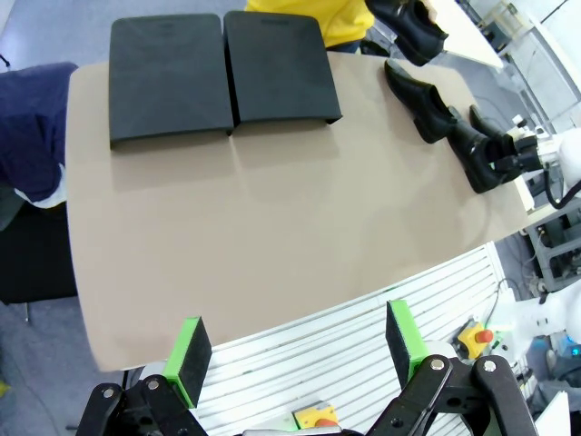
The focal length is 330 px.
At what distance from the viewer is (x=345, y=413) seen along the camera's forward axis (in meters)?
0.64

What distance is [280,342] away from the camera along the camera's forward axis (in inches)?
25.75

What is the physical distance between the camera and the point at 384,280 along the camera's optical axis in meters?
0.62

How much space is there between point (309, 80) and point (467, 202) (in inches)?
20.28

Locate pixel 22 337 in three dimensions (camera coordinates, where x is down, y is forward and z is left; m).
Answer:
(0.486, 0.995, 1.157)

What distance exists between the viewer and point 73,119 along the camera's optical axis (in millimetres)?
505

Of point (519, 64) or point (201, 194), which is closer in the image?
point (201, 194)

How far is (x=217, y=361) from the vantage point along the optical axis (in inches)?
23.64

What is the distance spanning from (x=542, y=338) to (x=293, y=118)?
2.69 metres

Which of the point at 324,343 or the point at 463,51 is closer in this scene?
the point at 324,343

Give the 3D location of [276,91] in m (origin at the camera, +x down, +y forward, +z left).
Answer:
(-0.247, 0.585, 0.033)

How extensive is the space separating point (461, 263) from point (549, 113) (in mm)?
3775

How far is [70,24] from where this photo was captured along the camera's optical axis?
1.50 meters

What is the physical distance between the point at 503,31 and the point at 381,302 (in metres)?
4.30

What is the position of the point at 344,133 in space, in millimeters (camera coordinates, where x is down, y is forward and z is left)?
(-200, 709, -112)

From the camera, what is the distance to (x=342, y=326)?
0.71 meters

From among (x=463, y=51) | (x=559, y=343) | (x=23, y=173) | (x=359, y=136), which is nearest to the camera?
(x=359, y=136)

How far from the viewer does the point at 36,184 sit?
81.2cm

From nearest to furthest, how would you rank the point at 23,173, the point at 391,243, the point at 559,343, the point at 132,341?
the point at 132,341, the point at 391,243, the point at 23,173, the point at 559,343

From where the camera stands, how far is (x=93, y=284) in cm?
44.4

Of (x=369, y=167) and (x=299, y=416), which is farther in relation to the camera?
(x=369, y=167)

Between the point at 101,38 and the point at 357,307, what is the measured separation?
205.2cm

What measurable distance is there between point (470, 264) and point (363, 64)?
0.67 metres
